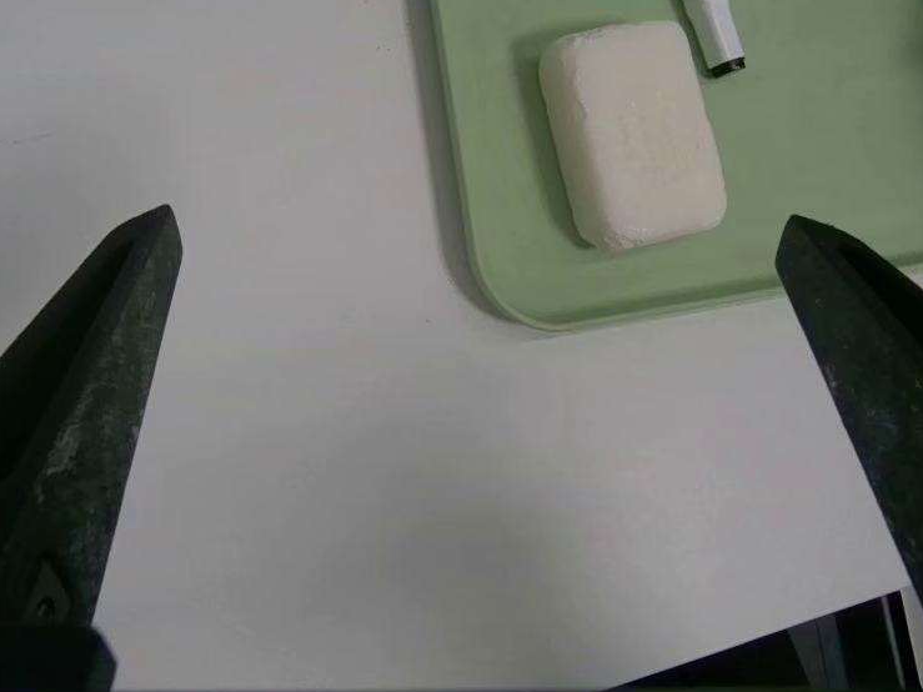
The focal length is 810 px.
Question: Laying a cloth over one half of the frame, right or left, which half leaves the white soap bar covered?
Answer: Right.

Question: To blur out the white soap bar for privacy, which half of the image should I blur, left or right?
Answer: Right.

